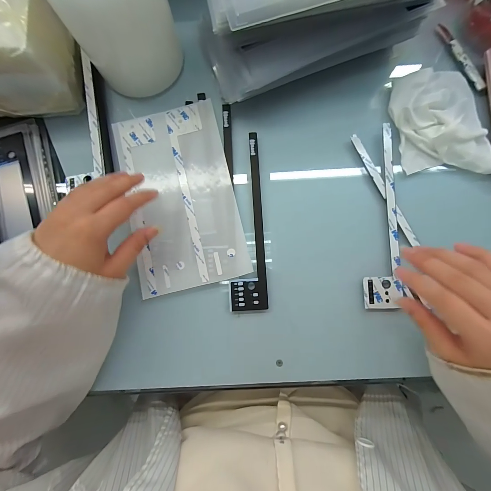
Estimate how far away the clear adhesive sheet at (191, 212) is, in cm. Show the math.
Edge pixels: (155, 113), (198, 286)
Actual span ≈ 22.2 cm
Apparent span = √((198 - 155)² + (286 - 113)²) = 178 px
Focal length ≈ 250 px
Distance from the camera = focal length · actual span / apparent span = 250 · 22.2 / 178 = 31.2 cm
